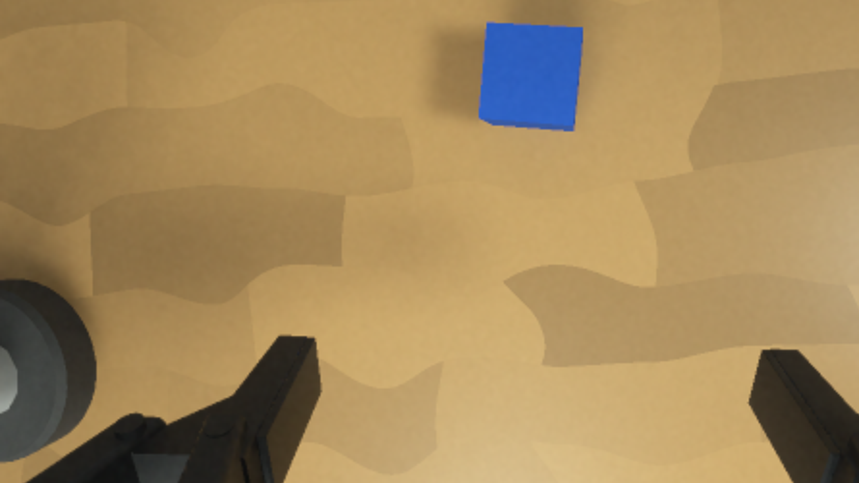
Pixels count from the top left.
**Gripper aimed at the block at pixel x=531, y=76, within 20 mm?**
no

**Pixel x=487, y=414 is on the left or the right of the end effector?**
left

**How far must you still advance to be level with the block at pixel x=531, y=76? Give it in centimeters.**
around 11.5 cm

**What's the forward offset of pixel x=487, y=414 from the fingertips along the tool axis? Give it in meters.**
around 0.102 m

